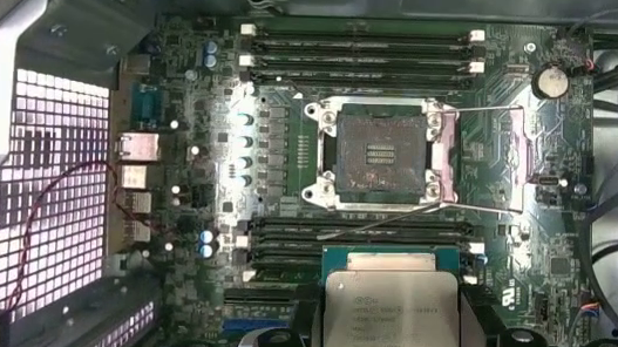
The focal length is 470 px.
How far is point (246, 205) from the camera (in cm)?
31.0
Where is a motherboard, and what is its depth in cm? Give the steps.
Location: (283, 138)
Opposite edges: (122, 176), (590, 184)
Span in the image = √((590 − 122)² + (184 − 176)²) = 468 px
Real span ≈ 30.2 cm
Distance from the camera = focal length × real span / span in the image = 470 × 30.2 / 468 = 30.3 cm
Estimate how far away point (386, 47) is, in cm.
31.3
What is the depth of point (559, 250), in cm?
31.0
